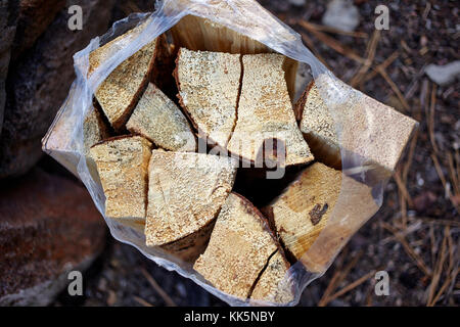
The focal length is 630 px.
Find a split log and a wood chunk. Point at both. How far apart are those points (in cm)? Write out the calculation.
Split log: pixel (352, 127), depth ≈ 60.1 cm
Wood chunk: pixel (224, 42), depth ≈ 65.0 cm
Offset across the image ≈ 15.3 cm
Depth offset = 65.0 - 60.1 = 4.9 cm
Total distance = √(offset across the image² + depth offset²) = √(15.3² + 4.9²) = 16.1 cm
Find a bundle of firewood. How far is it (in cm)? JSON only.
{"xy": [233, 136], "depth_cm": 59.5}
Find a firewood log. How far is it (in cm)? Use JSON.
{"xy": [238, 250], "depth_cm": 58.9}
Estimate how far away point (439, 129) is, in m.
0.877
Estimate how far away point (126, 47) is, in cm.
61.6
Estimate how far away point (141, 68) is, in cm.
61.8
